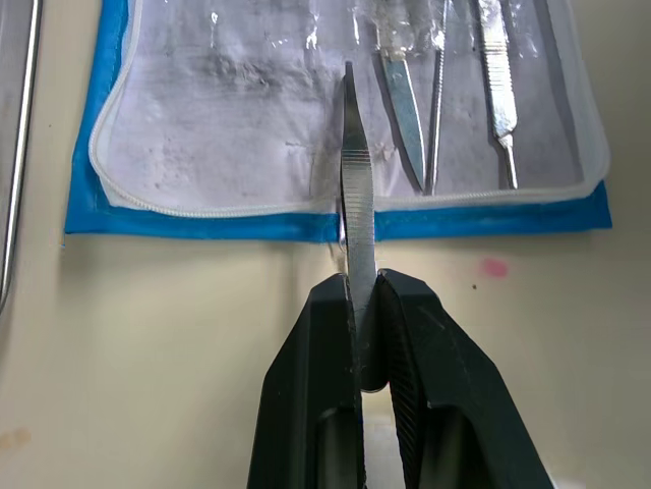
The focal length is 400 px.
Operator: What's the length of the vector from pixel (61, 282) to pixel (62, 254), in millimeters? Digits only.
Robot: 9
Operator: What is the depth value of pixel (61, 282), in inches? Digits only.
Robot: 4.8
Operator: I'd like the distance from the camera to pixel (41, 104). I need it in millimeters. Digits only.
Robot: 139
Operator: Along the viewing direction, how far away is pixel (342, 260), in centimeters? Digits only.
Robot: 12.4
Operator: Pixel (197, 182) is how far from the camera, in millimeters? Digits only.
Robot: 125
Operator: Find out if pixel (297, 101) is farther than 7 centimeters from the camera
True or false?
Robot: True.
